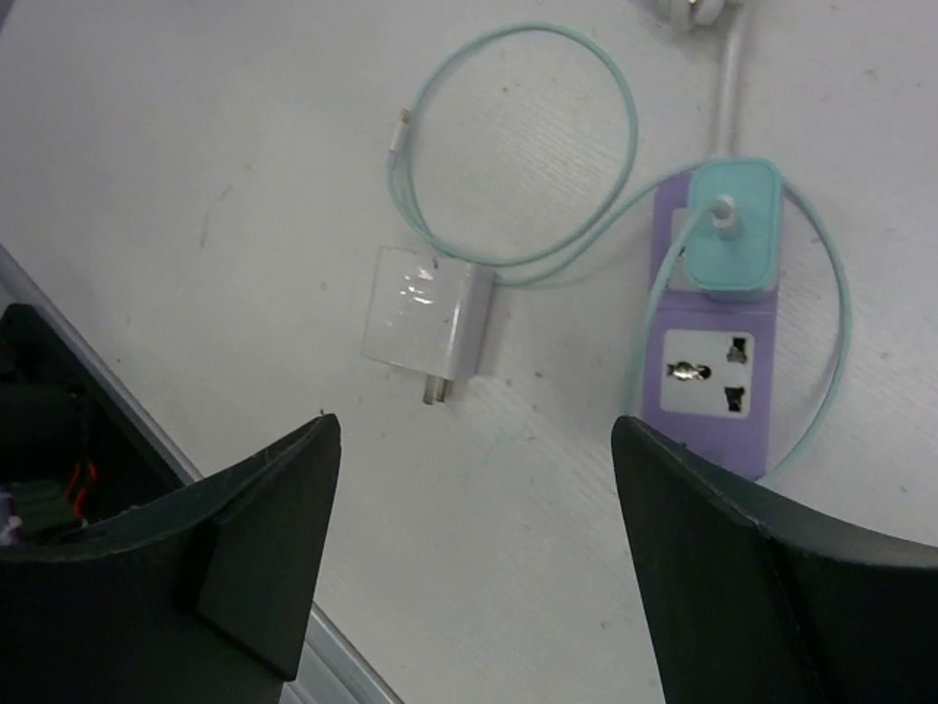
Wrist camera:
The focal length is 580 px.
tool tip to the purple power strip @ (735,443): 128mm
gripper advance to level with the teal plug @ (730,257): 68mm
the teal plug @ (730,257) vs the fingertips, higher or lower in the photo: higher
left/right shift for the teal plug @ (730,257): right 85mm
